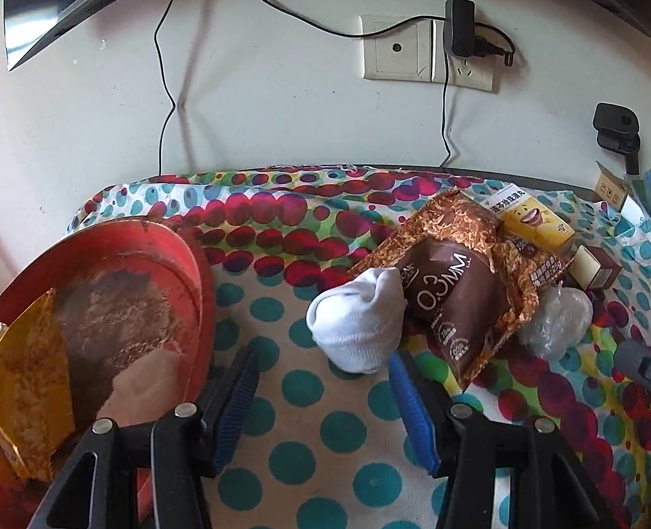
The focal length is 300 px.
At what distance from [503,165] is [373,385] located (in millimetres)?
376

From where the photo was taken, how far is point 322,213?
26.3 cm

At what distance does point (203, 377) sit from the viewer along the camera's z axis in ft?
0.418

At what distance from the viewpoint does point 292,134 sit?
36.7 centimetres

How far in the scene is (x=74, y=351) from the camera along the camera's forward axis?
17.7cm

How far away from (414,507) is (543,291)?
0.459 feet

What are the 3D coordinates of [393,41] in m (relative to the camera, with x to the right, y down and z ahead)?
(0.079, -0.260, 0.268)

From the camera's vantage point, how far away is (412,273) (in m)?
0.182

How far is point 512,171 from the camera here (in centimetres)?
36.5

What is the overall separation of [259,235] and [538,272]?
230 mm

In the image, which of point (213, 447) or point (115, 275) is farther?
point (115, 275)

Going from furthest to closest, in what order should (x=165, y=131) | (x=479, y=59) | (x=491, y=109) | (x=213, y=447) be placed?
(x=165, y=131) > (x=491, y=109) > (x=479, y=59) > (x=213, y=447)

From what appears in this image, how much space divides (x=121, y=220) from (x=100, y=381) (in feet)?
0.541

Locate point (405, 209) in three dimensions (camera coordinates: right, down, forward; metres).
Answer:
(0.077, -0.053, 0.276)

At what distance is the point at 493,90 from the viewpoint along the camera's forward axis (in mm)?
293

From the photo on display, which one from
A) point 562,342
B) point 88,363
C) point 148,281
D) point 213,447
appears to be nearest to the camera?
point 213,447

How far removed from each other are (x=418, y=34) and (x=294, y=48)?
0.149m

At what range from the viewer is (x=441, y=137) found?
1.146ft

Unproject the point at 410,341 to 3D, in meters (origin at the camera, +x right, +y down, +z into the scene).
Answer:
(0.054, 0.049, 0.179)

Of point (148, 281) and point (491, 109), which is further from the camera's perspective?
point (491, 109)

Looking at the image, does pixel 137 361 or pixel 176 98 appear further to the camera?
pixel 176 98

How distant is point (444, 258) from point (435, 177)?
20.3 centimetres

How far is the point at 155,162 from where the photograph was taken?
396mm
